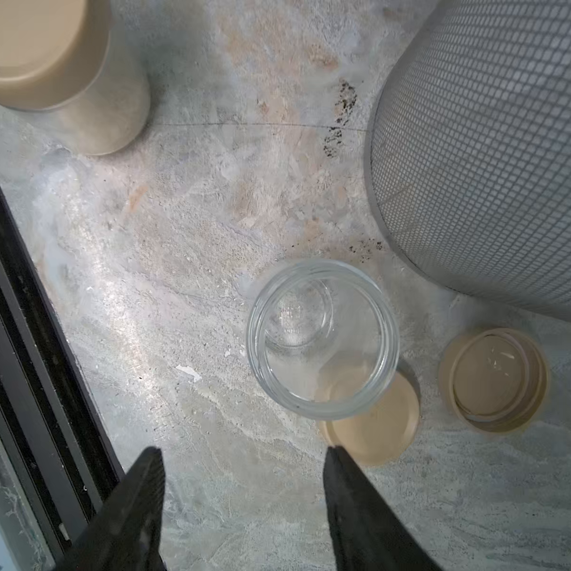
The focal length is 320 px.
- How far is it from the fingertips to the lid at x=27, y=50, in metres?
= 0.186
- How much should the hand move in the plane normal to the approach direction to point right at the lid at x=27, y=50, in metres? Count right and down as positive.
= (-0.099, -0.111)
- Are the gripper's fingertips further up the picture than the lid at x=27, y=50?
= no
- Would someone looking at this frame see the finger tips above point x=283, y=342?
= no
